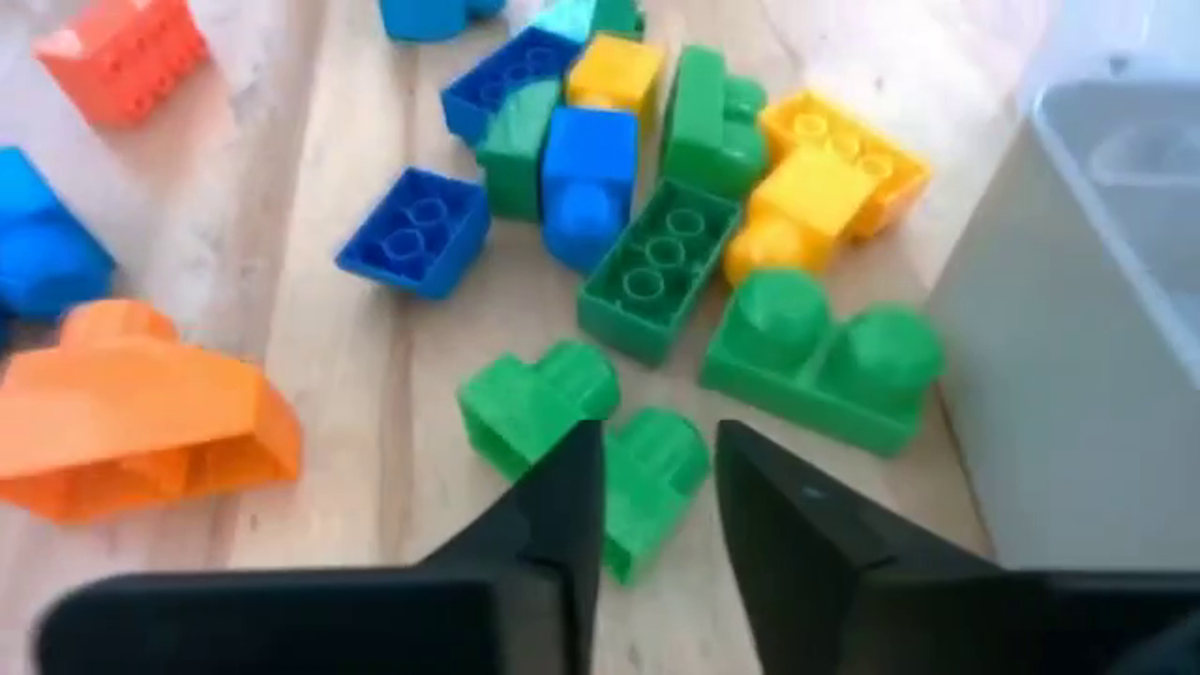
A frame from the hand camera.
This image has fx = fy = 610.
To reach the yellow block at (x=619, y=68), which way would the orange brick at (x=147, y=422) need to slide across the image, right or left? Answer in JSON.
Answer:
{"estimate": "right"}
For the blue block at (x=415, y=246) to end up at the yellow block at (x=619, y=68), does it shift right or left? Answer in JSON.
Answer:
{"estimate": "right"}
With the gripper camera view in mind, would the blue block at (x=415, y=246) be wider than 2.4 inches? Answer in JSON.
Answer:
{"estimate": false}
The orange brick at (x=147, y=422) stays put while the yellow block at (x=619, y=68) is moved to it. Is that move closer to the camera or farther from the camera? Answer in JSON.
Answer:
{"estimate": "closer"}
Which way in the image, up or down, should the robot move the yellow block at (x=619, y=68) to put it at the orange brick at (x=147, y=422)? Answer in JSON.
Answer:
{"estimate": "down"}
